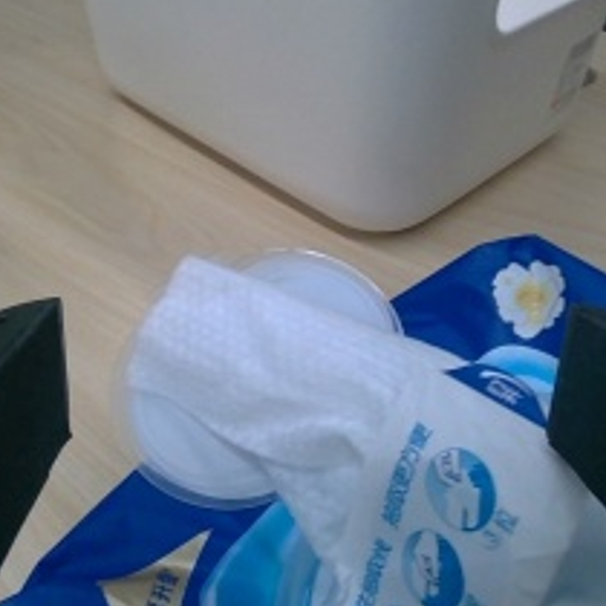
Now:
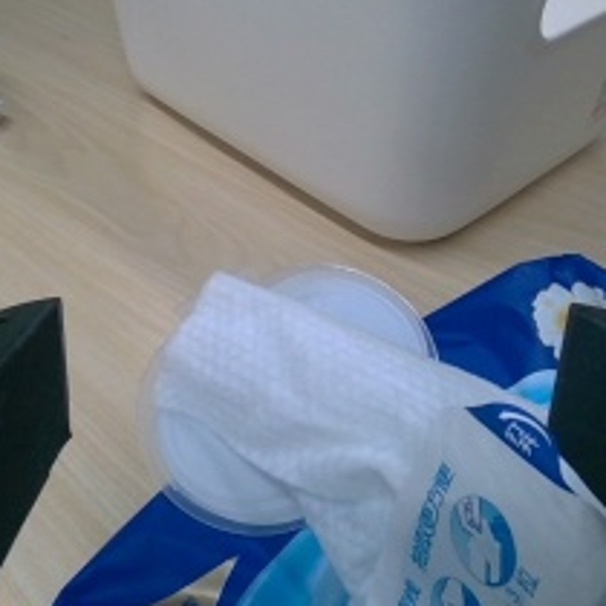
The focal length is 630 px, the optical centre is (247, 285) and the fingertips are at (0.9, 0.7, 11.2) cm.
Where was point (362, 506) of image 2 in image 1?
[330, 473]
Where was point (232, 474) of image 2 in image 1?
[205, 450]
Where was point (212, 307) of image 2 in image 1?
[183, 289]
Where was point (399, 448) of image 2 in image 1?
[365, 416]
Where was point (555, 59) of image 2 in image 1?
[511, 53]
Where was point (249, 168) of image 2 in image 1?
[221, 165]
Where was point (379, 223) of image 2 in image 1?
[347, 215]
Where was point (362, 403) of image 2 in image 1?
[330, 375]
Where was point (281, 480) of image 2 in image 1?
[252, 452]
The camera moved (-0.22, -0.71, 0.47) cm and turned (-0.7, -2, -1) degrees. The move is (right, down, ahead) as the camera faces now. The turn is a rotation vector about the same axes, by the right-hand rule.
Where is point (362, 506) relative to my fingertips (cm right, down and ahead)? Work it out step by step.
In image 1: (330, 473)
Lens distortion: small
Corrected for the turn = (330, 473) rotated by (0.7, 2, 1) degrees = (349, 467)
Parallax in y = 467 - 506 = -39 px
Pixels from centre = 467 - 285 = 182 px
Depth = (focal length * move down - pixels from centre * move ahead) / parallax = (630 * (-0.71) - 182 * 0.47) / (-39) = (-447.3 - 85.54) / (-39) = -532.84 / (-39) = 13.7 cm
Right of the camera = (x - centre x) * depth / focal length = (362 - 247) * 13.7 / 630 = 2.5 cm
Down from the camera = (y - centre y) * depth / focal length = (506 - 285) * 13.7 / 630 = 4.8 cm
From the fingertips = (right, down, depth) - fingertips = (2.5, 4.8, 13.7) - (0.9, 0.7, 11.2) = (1.6, 4.1, 2.5) cm
Between the fingers? no
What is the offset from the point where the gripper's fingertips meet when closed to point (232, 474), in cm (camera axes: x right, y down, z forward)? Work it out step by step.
In image 1: (205, 450)
Lens distortion: small
Corrected for the turn = (205, 450) rotated by (0.7, 2, 1) degrees = (224, 441)
Parallax in y = 441 - 474 = -33 px
Pixels from centre = 441 - 285 = 156 px
Depth = (focal length * move down - pixels from centre * move ahead) / parallax = (630 * (-0.71) - 156 * 0.47) / (-33) = (-447.3 - 73.32) / (-33) = -520.62 / (-33) = 15.8 cm
Right of the camera = (x - centre x) * depth / focal length = (232 - 247) * 15.8 / 630 = -0.4 cm
Down from the camera = (y - centre y) * depth / focal length = (474 - 285) * 15.8 / 630 = 4.7 cm
From the fingertips = (right, down, depth) - fingertips = (-0.4, 4.7, 15.8) - (0.9, 0.7, 11.2) = (-1.3, 4.0, 4.6) cm
Between the fingers? no
